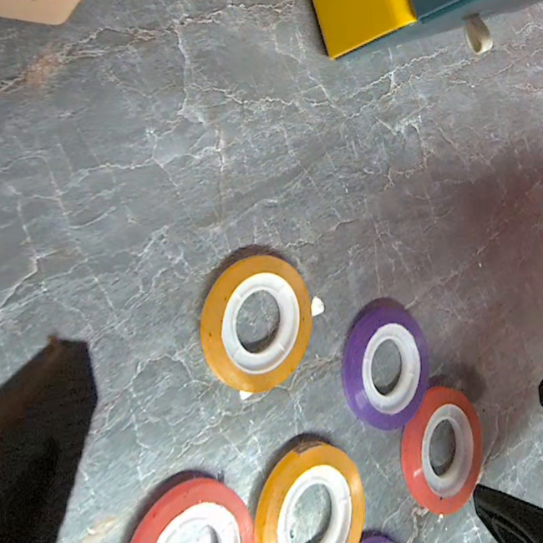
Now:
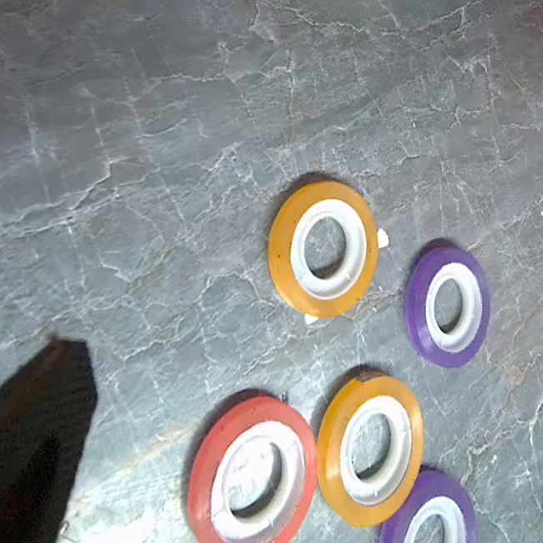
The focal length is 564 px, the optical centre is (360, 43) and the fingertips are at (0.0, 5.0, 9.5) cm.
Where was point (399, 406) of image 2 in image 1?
[338, 474]
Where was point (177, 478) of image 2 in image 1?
out of view
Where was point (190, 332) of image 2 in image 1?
[121, 419]
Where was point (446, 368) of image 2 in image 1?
[386, 430]
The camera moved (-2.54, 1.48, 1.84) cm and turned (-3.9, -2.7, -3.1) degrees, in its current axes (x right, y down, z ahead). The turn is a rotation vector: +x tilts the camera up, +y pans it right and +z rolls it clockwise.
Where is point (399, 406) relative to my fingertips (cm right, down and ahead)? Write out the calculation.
Same point in image 1: (338, 474)
Lens distortion: small
With the camera's turn undone = (338, 474) rotated by (3.9, 2.7, 3.1) degrees = (344, 415)
Shift in x = 344 - 399 = -55 px
Pixels from centre = 344 - 360 = -16 px
Depth = (focal length × move right - pixels from centre × move ahead) / shift = (564 × (-2.54) - (-16) × 1.84) / (-55) = (-1432.56 - (-29.44)) / (-55) = -1403.12 / (-55) = 25.5 cm
Right of the camera ≈ 1.8 cm
Down from the camera ≈ 15.4 cm
From the fingertips = (right, down, depth) - fingertips = (1.8, 15.4, 25.5) - (0.0, 5.0, 9.5) = (1.8, 10.4, 16.0) cm
If I closed now, would that point be between the fingertips? no
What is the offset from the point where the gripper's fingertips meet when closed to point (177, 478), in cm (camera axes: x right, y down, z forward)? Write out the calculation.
Same point in image 1: out of view, so can't triangulate
Estimated depth ≈ 20.8 cm
Right of the camera ≈ -6.7 cm
Down from the camera ≈ 15.1 cm
From the fingertips = (right, down, depth) - fingertips = (-6.7, 15.1, 20.8) - (0.0, 5.0, 9.5) = (-6.7, 10.1, 11.3) cm
If I closed now, would that point be between the fingertips? no
